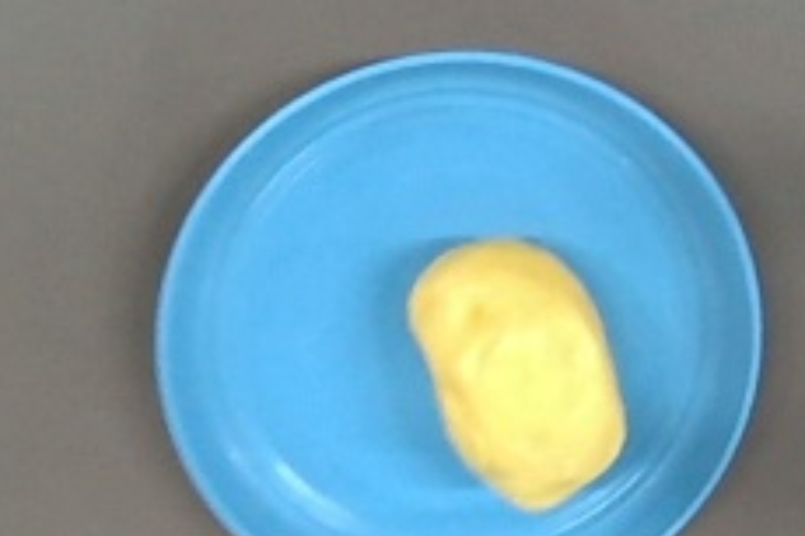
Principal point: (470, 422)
Find the potato in the camera frame (x right, y down, z forward) and report its coordinates in inches. (0.4, -1.2, 16.5)
